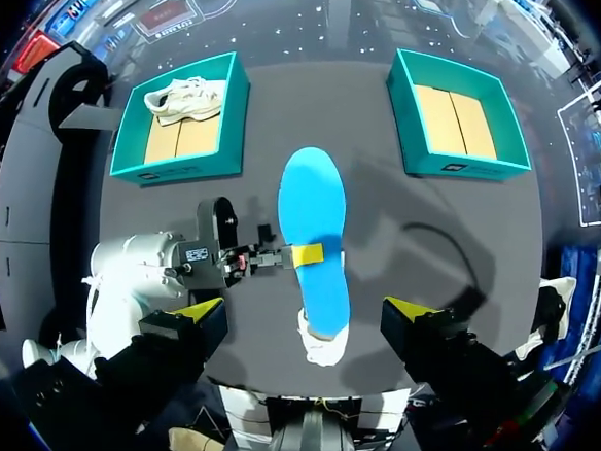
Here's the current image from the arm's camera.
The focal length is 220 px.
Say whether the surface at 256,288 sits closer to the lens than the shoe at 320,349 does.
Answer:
No
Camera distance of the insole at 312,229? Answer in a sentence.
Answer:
Judging by eye, the insole at 312,229 is 27.0 centimetres from the camera.
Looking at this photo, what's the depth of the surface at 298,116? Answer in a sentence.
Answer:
The photo places the surface at 298,116 at a depth of 51.7 centimetres.
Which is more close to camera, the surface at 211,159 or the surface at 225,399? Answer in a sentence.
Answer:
When the surface at 211,159 and the surface at 225,399 are compared by distance to the camera, the closer is the surface at 211,159.
